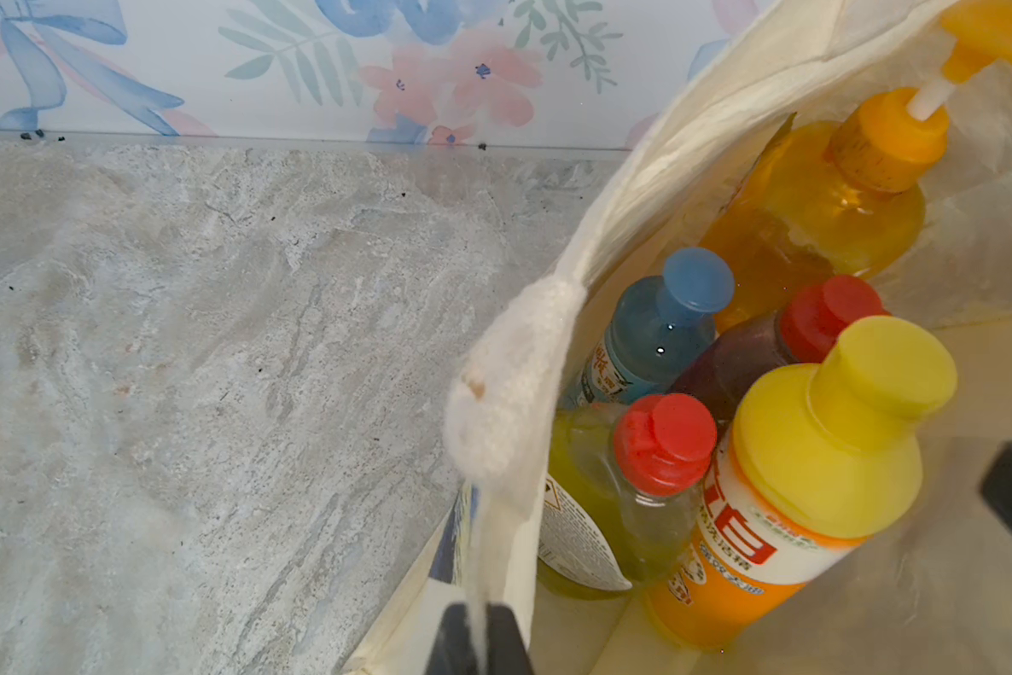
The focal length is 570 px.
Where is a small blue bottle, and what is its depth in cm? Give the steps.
Pixel: (659, 330)
Endpoints: (616, 308), (681, 372)
Apparent size = √((681 - 616)² + (372 - 308)²) = 91 px
Real size ≈ 4.2 cm
Depth = focal length × real size / apparent size = 570 × 4.2 / 91 = 26.3 cm
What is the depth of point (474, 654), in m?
0.081
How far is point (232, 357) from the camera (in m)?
0.389
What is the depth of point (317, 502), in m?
0.352
